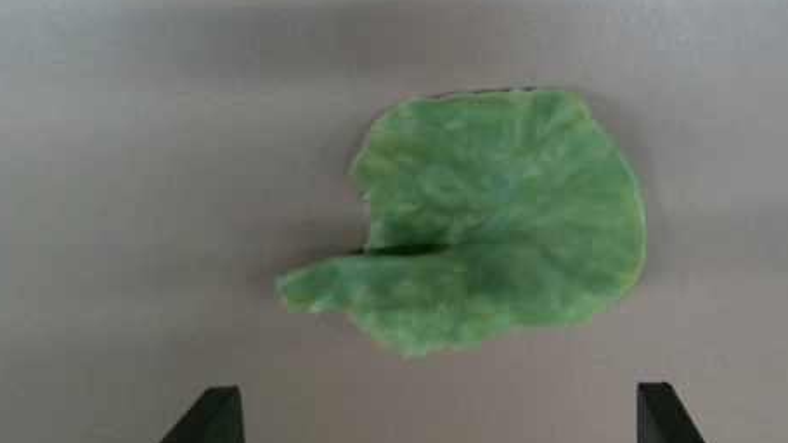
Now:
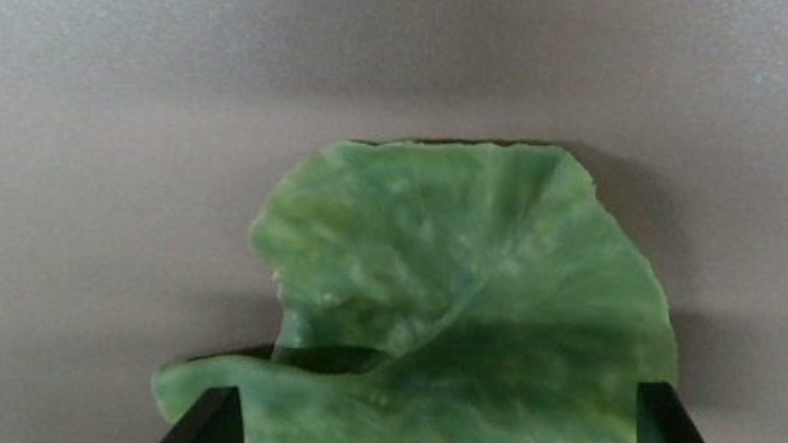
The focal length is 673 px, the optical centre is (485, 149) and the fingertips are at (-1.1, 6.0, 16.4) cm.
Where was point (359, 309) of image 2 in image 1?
[428, 213]
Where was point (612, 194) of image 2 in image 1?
[599, 115]
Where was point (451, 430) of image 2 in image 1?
[496, 292]
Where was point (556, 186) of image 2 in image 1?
[563, 113]
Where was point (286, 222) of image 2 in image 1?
[378, 155]
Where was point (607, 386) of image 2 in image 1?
[600, 247]
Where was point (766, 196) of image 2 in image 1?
[694, 112]
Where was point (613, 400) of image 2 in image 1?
[604, 255]
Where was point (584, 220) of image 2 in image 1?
[583, 133]
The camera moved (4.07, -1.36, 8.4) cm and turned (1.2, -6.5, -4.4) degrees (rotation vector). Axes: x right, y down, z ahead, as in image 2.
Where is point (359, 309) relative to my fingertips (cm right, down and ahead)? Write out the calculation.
Same point in image 1: (428, 213)
Lens distortion: small
Without the rotation = (428, 213) rotated by (-1.2, 6.5, 4.4) degrees = (499, 225)
Shift in x = 499 - 359 = 140 px
Pixels from centre = 499 - 485 = 14 px
Depth = (focal length * move right - pixels from centre * move ahead) / shift = (673 * 4.07 - 14 * 8.4) / 140 = (2739.11 - 117.6) / 140 = 2621.51 / 140 = 18.7 cm
Right of the camera = (x - centre x) * depth / focal length = (359 - 485) * 18.7 / 673 = -3.5 cm
Down from the camera = (y - centre y) * depth / focal length = (309 - 149) * 18.7 / 673 = 4.4 cm
Offset = (right, down, depth) - fingertips = (-3.5, 4.4, 18.7) - (-1.1, 6.0, 16.4) = (-2.4, -1.6, 2.3) cm
Would the fingertips close on that exact spot? no
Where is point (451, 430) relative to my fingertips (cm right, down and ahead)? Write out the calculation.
Same point in image 1: (496, 292)
Lens distortion: small
Without the rotation = (496, 292) rotated by (-1.2, 6.5, 4.4) degrees = (561, 311)
Shift in y = 311 - 430 = -119 px
Pixels from centre = 311 - 149 = 162 px
Depth = (focal length * move down - pixels from centre * move ahead) / shift = (673 * (-1.36) - 162 * 8.4) / (-119) = (-915.28 - 1360.8) / (-119) = -2276.08 / (-119) = 19.1 cm
Right of the camera = (x - centre x) * depth / focal length = (451 - 485) * 19.1 / 673 = -1.0 cm
Down from the camera = (y - centre y) * depth / focal length = (430 - 149) * 19.1 / 673 = 8.0 cm
Offset = (right, down, depth) - fingertips = (-1.0, 8.0, 19.1) - (-1.1, 6.0, 16.4) = (0.1, 2.0, 2.7) cm
Would the fingertips close on that exact spot? no
